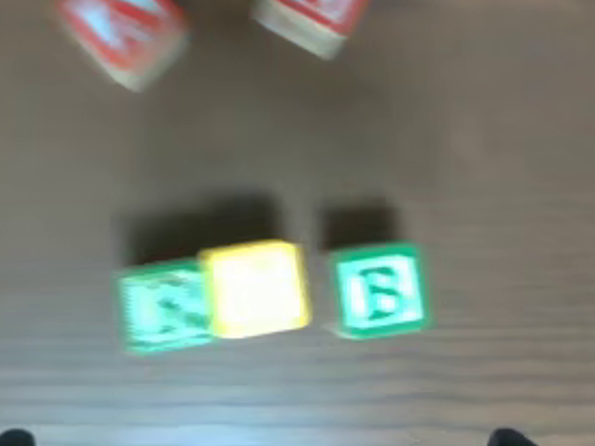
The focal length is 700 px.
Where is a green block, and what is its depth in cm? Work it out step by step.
Position in the image: (380, 272)
Opposite edges: (376, 247), (385, 335)
Size in pixels = √((385 - 376)² + (335 - 247)²) = 88 px
Actual size ≈ 3.1 cm
Depth = focal length · actual size / size in pixels = 700 · 3.1 / 88 = 24.7 cm
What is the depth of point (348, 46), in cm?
27.5
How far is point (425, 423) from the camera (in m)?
0.275
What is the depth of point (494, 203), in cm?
28.0
